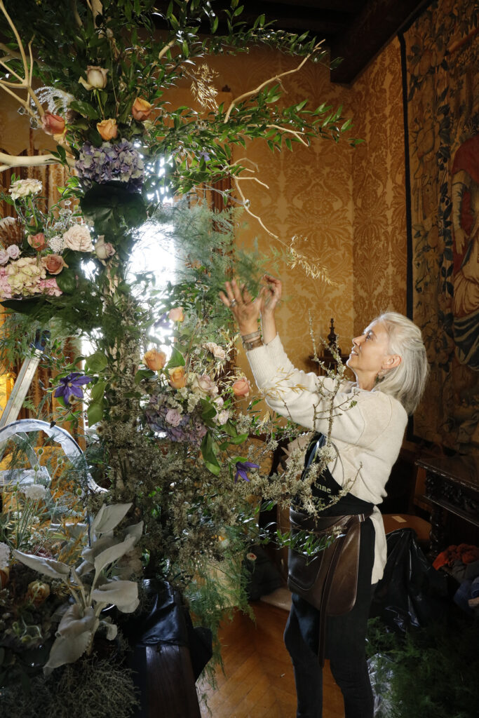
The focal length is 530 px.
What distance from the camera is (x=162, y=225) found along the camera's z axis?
3.43 feet

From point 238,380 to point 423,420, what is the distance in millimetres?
2669

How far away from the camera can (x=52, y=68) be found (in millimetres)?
952

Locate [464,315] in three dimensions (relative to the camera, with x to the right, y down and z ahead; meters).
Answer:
(1.21, -0.24, 2.83)

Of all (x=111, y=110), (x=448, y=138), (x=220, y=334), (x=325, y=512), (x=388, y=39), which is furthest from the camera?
(x=388, y=39)

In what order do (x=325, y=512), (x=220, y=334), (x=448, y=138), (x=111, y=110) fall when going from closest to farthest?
(x=111, y=110) → (x=220, y=334) → (x=325, y=512) → (x=448, y=138)

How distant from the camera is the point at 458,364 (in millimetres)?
2924

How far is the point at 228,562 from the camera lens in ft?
3.38

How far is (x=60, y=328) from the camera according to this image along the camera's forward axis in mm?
977

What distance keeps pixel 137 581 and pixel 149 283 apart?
0.57 m

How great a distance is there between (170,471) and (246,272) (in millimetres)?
400

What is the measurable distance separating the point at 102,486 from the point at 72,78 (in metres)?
0.85

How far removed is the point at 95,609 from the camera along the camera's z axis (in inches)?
32.3

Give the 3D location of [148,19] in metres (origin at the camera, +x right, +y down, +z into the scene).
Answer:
(-0.17, -0.64, 0.99)

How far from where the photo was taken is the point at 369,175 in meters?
4.06

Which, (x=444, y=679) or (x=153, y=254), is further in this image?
(x=444, y=679)

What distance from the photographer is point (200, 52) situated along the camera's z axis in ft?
3.39

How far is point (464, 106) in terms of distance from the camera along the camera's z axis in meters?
2.82

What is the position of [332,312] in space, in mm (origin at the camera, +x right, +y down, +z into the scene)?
(774, -387, 4375)

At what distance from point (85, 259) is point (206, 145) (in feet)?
1.15

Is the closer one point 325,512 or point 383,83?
point 325,512

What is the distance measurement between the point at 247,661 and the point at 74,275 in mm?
2167

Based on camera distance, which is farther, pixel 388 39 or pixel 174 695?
pixel 388 39
